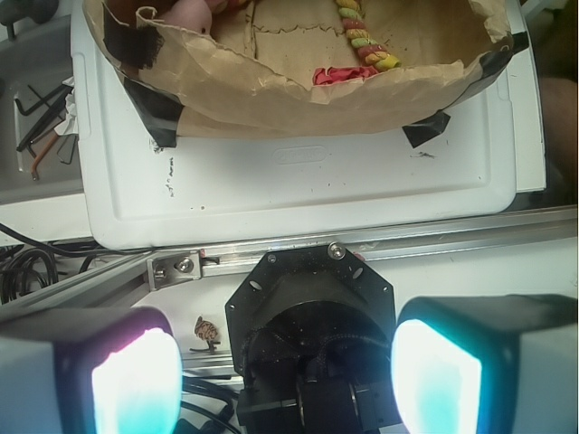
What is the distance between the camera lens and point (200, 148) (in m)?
0.26

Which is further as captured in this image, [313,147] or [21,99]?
[21,99]

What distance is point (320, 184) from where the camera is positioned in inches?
10.25

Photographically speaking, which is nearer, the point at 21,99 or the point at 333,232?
the point at 333,232

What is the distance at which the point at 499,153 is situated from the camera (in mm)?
257

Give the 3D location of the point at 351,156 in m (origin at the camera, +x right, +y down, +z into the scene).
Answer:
(0.067, -0.056, 0.259)

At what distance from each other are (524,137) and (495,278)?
13.6 cm

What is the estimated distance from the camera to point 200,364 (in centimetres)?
27.3

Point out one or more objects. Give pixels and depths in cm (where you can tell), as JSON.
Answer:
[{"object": "metal rail", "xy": [237, 259], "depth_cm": 26.7}, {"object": "rope", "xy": [366, 41]}]

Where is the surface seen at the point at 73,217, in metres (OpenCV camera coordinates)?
(-0.198, -0.003, 0.285)

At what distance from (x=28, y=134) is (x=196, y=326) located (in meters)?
0.32

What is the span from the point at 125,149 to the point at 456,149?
296mm

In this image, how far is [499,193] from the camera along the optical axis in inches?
10.11

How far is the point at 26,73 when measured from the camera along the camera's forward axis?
1.095 feet

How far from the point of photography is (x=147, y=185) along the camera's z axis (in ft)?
0.86

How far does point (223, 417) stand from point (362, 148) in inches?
10.90

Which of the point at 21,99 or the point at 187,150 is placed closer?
the point at 187,150

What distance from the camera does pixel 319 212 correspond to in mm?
260
